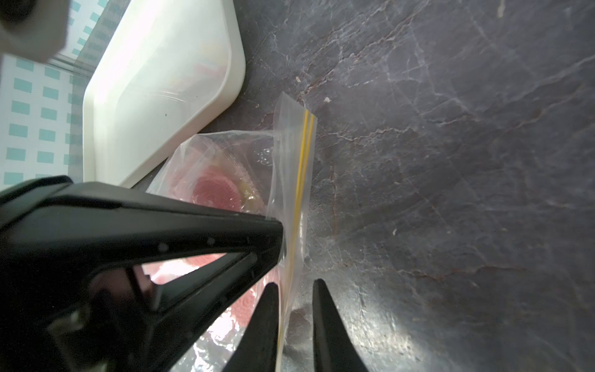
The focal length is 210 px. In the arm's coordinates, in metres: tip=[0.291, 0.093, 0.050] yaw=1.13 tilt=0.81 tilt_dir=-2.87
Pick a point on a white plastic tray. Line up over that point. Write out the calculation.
White plastic tray: pixel (168, 78)
Where the gripper would land: (331, 274)
Gap right in the image ≈ -0.213 m
Gap up in the image ≈ 0.187 m
Image right, in the arm's axes = (cos(yaw), sin(yaw)) = (cos(1.13), sin(1.13)) = (0.427, 0.904)
Image up, in the arm's axes = (-sin(yaw), cos(yaw)) = (-0.904, 0.427)
Move = gap right × image right + gap up × image up = -0.213 × (0.427, 0.904) + 0.187 × (-0.904, 0.427) = (-0.260, -0.113) m
Goal = tip + move = (0.291, 0.093) + (-0.260, -0.113) = (0.031, -0.020) m
Distance to move = √((-0.260)² + (-0.113)²) = 0.283 m
Lined up to begin with (within 0.02 m)? 0.283 ≥ 0.02, so no
